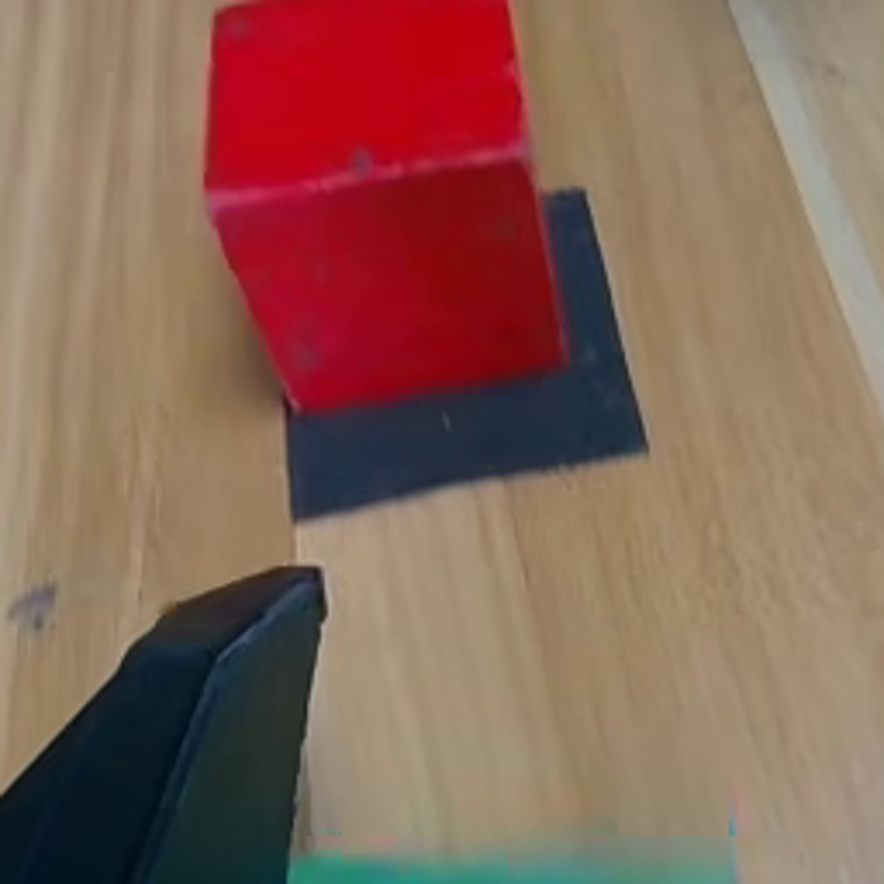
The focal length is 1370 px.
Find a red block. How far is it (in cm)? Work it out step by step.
Position in the image: (367, 170)
Edge pixels: (213, 218), (530, 165)
Size in pixels = √((530 − 213)² + (218 − 165)²) = 321 px
Real size ≈ 4.0 cm
Distance = focal length × real size / size in pixels = 1370 × 4.0 / 321 = 17.1 cm
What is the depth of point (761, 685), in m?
0.171
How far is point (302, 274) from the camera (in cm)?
18.0
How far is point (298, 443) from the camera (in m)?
0.199
